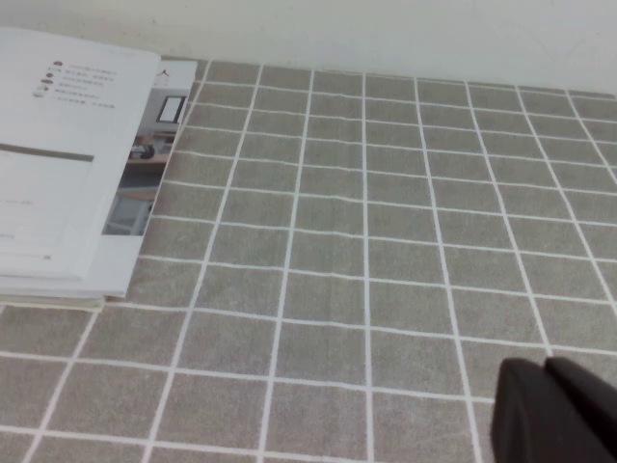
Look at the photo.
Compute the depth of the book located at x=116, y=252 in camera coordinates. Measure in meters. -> Roughly 0.331 m from the viewpoint.
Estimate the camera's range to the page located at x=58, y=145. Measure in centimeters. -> The page located at x=58, y=145 sits about 39.6 cm away.
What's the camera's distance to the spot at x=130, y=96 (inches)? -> It's 18.2 in away.
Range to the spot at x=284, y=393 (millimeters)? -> It's 285 mm away.
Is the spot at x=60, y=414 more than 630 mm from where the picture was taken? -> No.
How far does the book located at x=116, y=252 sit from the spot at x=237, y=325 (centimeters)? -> Just about 8.3 cm.
